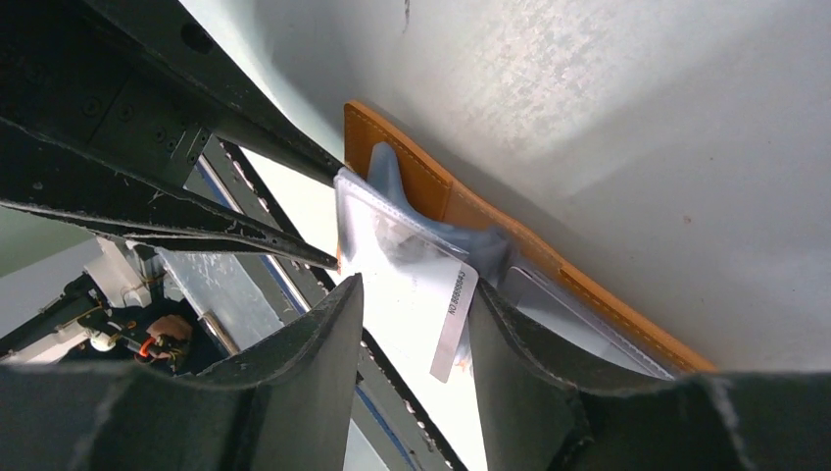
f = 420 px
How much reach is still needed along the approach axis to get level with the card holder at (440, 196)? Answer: 0.8 inches
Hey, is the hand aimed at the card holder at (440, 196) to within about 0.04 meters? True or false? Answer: True
